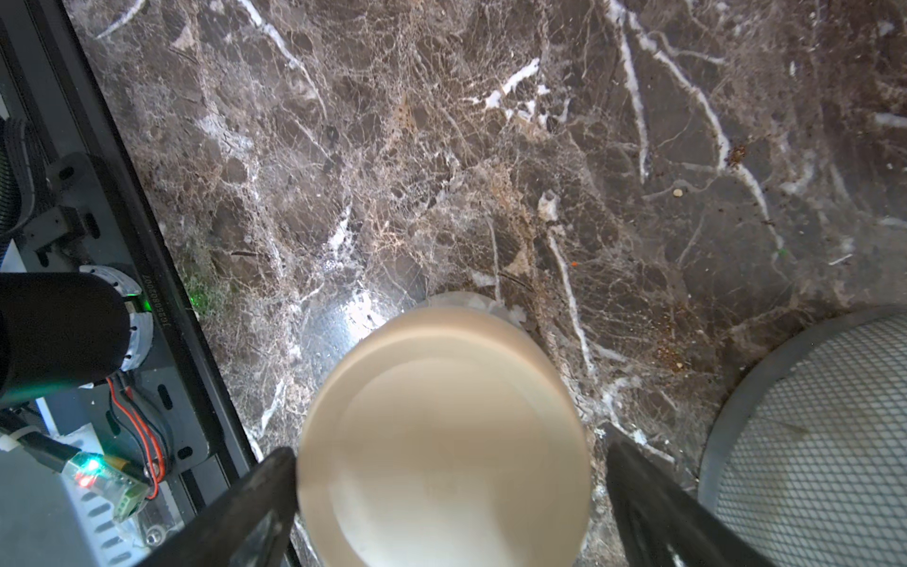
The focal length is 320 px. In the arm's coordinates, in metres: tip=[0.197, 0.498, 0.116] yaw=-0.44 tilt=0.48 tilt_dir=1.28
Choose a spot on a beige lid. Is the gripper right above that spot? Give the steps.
Beige lid: at (442, 473)
Spot straight below the gripper: (454, 462)
Offset right in the picture ≈ -0.002 m
Offset up in the picture ≈ 0.004 m
Picture right, in the arm's axes = (cos(yaw), sin(yaw)) = (cos(-0.44), sin(-0.44)) = (0.905, -0.426)
Picture up, in the arm's axes = (-sin(yaw), cos(yaw)) = (0.426, 0.905)
Move = offset right · picture right + offset up · picture up = -0.002 · (0.905, -0.426) + 0.004 · (0.426, 0.905) = (0.000, 0.004) m
Goal = tip + move = (0.197, 0.498) + (0.000, 0.004) = (0.197, 0.502) m
Length of the move = √(0.000² + 0.004²) = 0.004 m
Lined up (within 0.02 m)? 0.004 < 0.02, so yes
